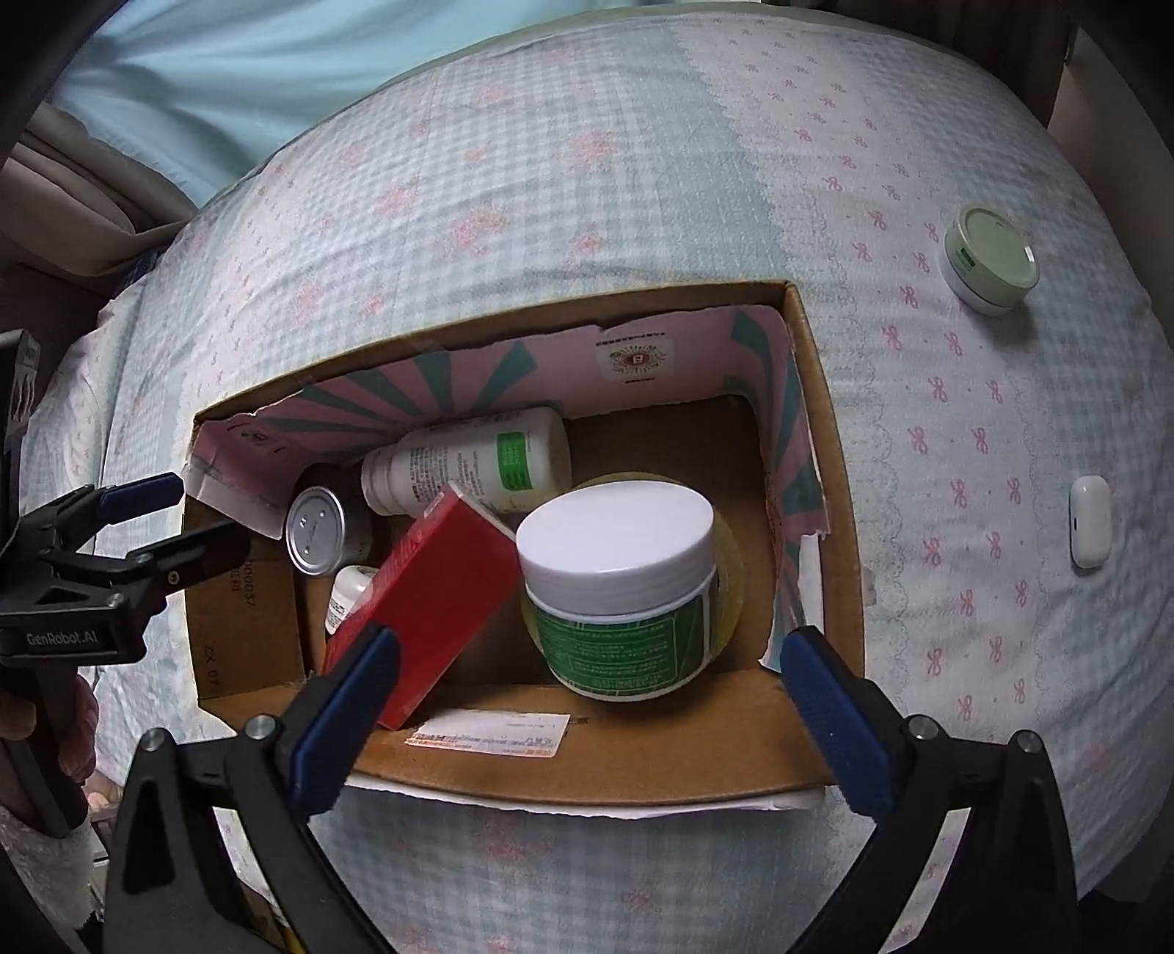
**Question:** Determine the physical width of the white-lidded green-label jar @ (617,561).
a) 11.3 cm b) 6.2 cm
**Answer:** b

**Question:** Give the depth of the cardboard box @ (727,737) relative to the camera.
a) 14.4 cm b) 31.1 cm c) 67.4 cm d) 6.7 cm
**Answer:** a

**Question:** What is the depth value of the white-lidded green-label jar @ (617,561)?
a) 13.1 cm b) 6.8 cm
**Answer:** a

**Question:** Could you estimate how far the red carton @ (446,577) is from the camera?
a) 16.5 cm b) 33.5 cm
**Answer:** a

